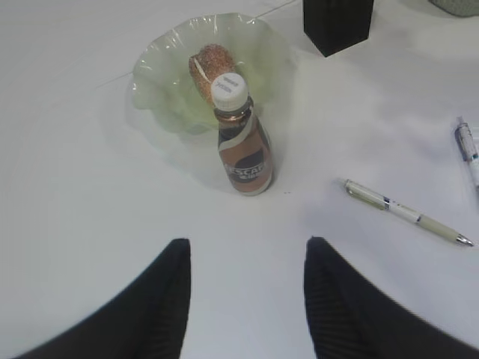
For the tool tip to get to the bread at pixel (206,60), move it two inches to the left, one inch up and sixteen inches forward.
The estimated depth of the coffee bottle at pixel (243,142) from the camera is fourteen inches.
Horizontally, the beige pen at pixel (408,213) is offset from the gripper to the right.
